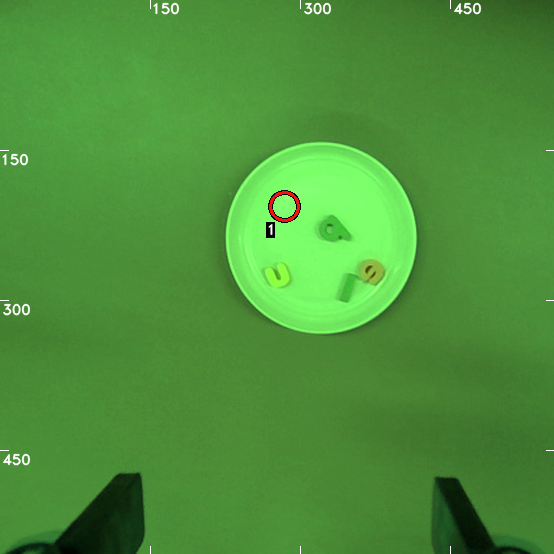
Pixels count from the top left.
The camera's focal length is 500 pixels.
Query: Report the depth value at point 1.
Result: 52.7 centimetres
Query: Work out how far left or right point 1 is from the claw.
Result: Left 2.9 centimetres
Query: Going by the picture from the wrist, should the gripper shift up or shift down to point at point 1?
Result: Up
